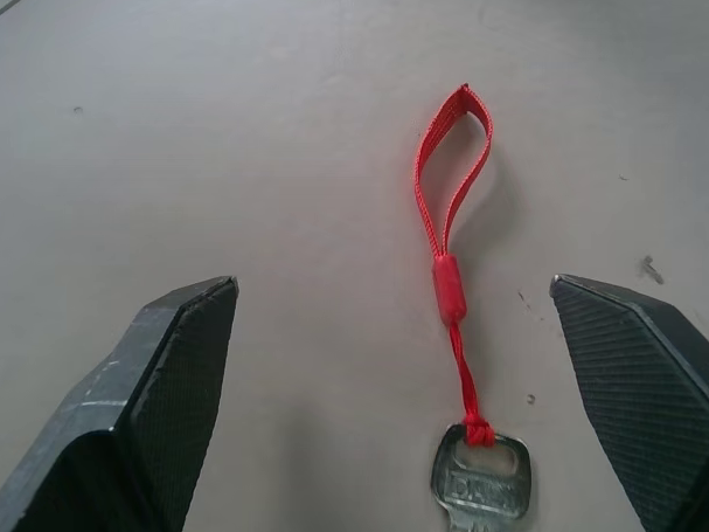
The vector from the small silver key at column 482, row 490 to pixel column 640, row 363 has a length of 0.060 m.
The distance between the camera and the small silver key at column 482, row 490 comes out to 0.113 m.
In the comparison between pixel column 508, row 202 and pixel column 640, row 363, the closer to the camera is pixel column 640, row 363.
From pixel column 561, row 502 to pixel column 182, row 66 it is 0.176 m.
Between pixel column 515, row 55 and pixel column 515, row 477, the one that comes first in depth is pixel column 515, row 477.
